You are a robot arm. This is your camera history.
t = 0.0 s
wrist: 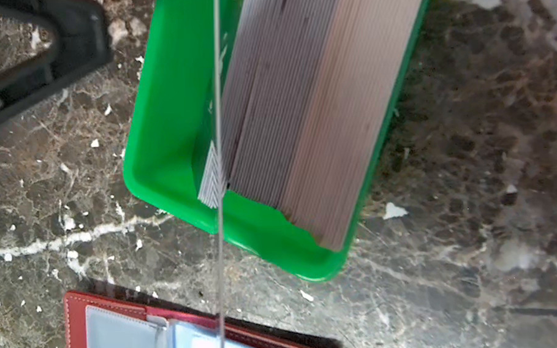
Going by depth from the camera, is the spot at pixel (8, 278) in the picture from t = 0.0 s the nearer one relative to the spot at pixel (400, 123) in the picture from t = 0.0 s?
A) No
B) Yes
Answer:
A
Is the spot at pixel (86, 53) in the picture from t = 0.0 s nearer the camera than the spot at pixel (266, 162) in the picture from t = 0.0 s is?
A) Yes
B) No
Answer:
A
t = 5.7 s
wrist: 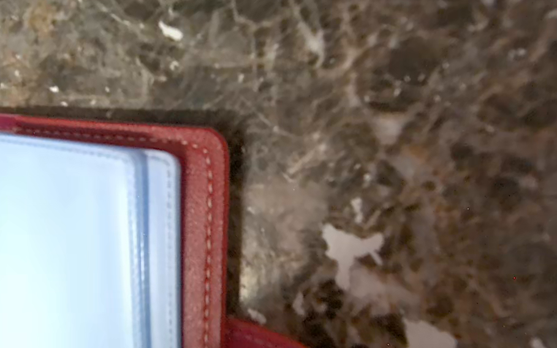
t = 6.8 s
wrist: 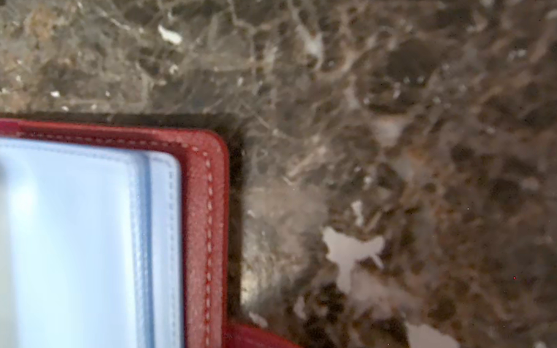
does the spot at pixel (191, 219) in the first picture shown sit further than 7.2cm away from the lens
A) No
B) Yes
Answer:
B
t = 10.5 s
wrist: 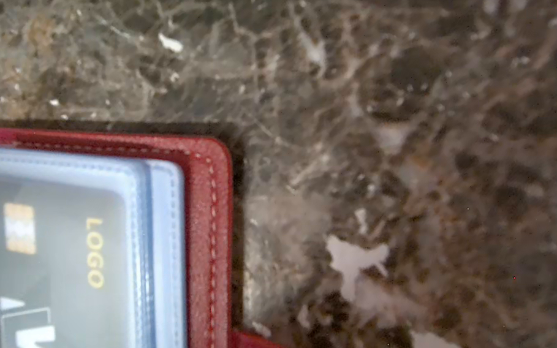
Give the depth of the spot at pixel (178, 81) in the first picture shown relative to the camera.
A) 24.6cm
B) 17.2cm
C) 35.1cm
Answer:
B
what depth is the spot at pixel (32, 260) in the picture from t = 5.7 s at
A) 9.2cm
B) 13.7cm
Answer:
A
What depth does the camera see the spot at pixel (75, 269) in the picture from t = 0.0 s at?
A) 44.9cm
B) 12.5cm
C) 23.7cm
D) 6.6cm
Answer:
C
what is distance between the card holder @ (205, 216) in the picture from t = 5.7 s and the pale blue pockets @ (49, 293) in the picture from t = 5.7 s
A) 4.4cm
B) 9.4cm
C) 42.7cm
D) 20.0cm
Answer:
A
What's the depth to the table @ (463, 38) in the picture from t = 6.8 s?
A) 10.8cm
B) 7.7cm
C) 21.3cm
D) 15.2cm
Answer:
B
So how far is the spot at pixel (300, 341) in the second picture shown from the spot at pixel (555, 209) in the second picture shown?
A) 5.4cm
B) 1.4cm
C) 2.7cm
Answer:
A
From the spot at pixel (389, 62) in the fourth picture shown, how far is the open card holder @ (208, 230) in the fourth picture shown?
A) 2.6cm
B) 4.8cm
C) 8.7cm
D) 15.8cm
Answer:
B
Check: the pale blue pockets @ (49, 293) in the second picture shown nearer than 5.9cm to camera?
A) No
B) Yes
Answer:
A
